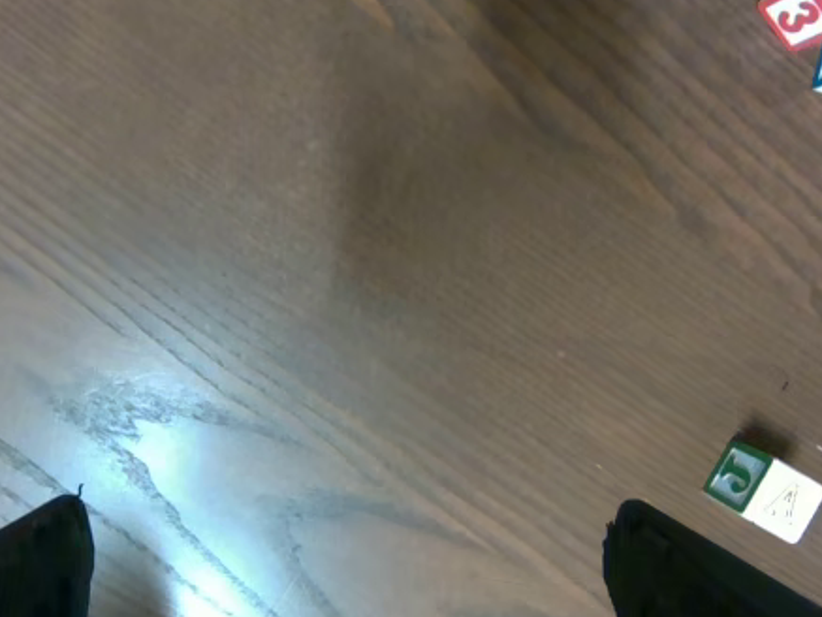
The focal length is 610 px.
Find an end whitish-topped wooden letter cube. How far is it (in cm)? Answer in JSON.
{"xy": [774, 495], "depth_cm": 27.0}
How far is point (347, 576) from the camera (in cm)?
28.7
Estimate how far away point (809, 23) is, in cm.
26.9
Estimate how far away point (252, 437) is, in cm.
27.9
